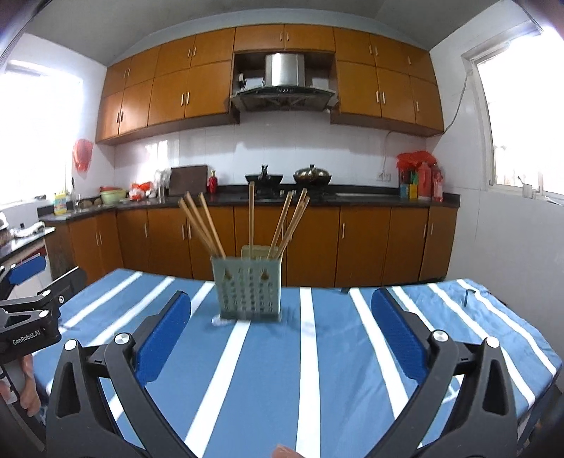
(1) Depth estimate for the table at (334, 370), please. In m, please. Tell me briefly.
Solution: Maybe 0.28 metres.
(2) Which of the surface at (416, 172) and the utensil holder at (248, 291) is at the greater distance from the camera? Tell me briefly.
Solution: The surface at (416, 172) sits farther back.
(3) what is distance of the surface at (258, 224) to the camera
In m, please. Tell me briefly.
Solution: Depth: 1.50 metres.
(4) Which of these two is further from the camera: the surface at (264, 390), the surface at (380, 67)? Tell me briefly.
Solution: The surface at (380, 67) is the more distant one.
(5) Tell me the distance from the viewpoint to the surface at (342, 199). In m, please. Tell me briefly.
Solution: Depth: 1.51 metres.
(6) i need the depth for the surface at (408, 230)
In m, please. Tell me briefly.
Solution: Its depth is about 1.49 metres.
(7) Not the pixel distance, the real one: how far is the utensil holder at (248, 291) from the table at (334, 370)? In m, please. Tell me briefly.
Solution: 0.21 metres
